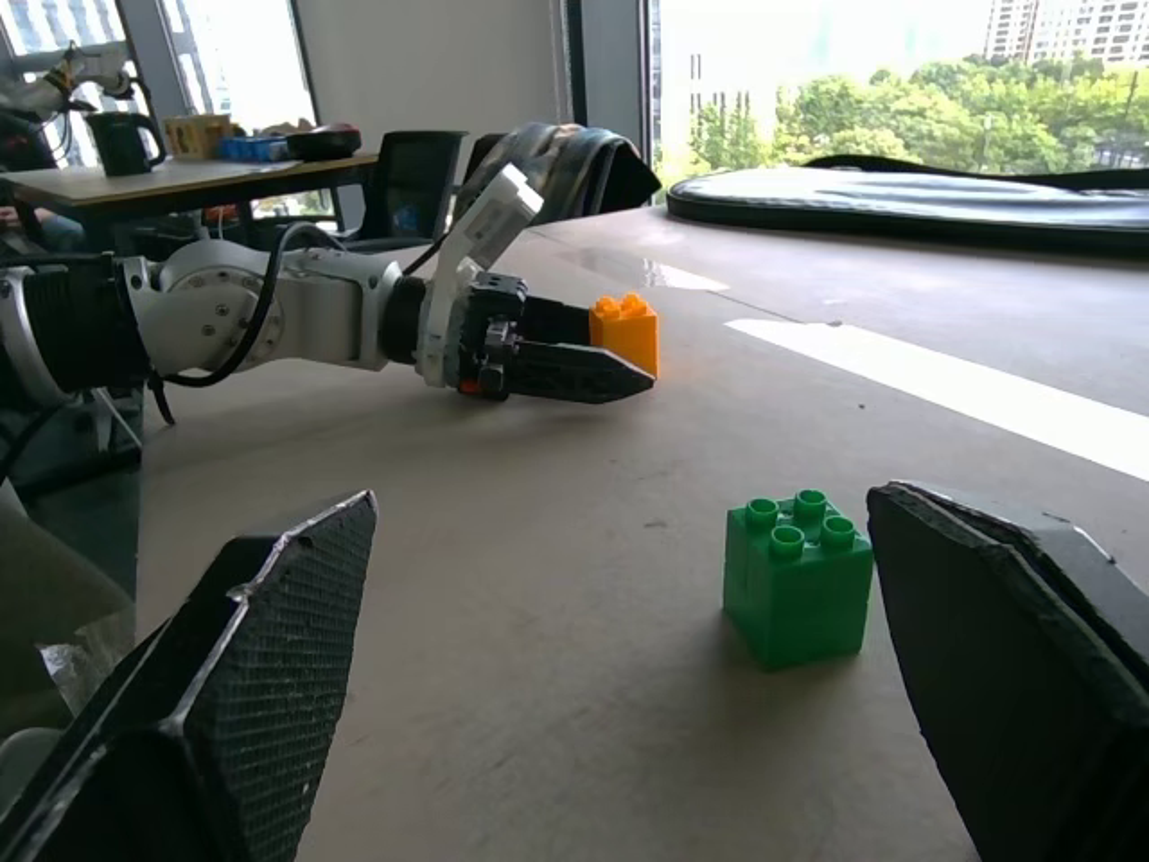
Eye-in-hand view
To pick up the yellow cube at (625, 334), how wide is it across? Give it in cm. Digits only.
Answer:
3.6
Which of these is closer to the viewer: the green cube at (799, 580) or the yellow cube at (625, 334)?
Answer:
green cube
Between the green cube at (799, 580) and the yellow cube at (625, 334), how far is it? Give it in cm. Digits only.
Answer:
20.5
